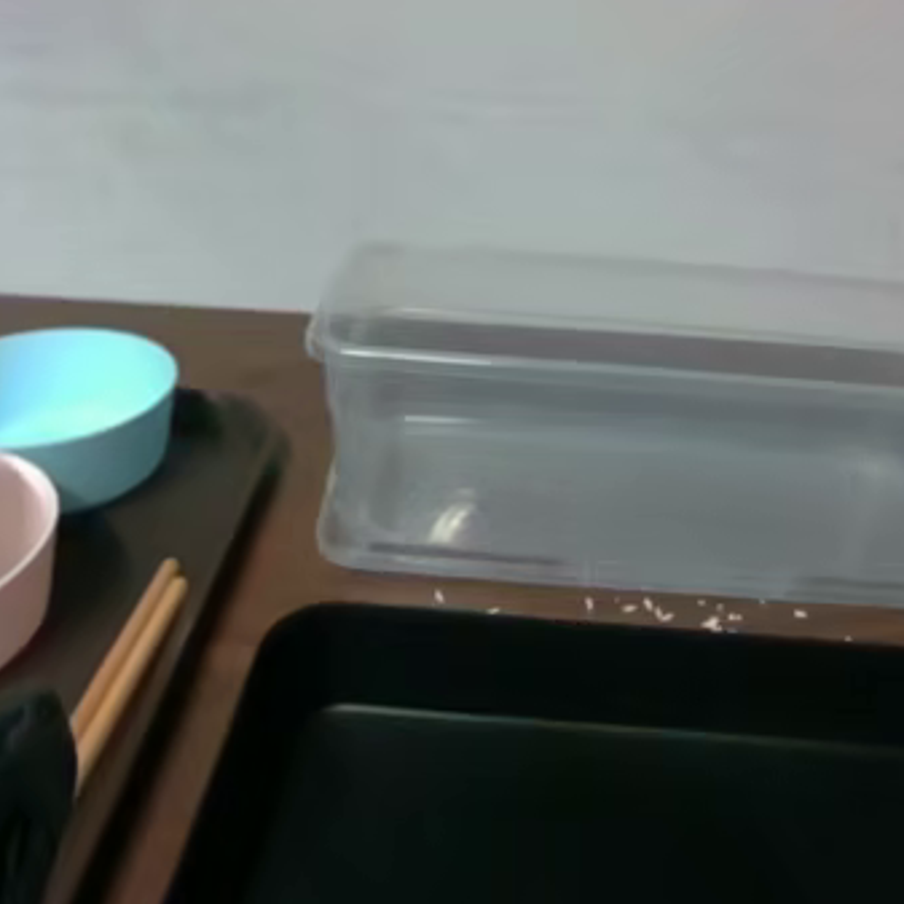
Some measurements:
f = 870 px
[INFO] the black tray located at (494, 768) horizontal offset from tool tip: 3 millimetres right.
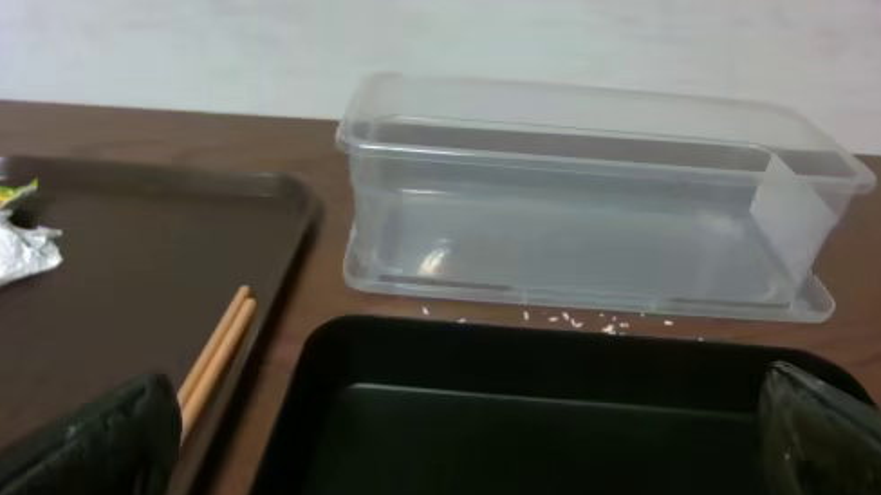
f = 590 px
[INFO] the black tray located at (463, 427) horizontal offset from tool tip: 3 millimetres right.
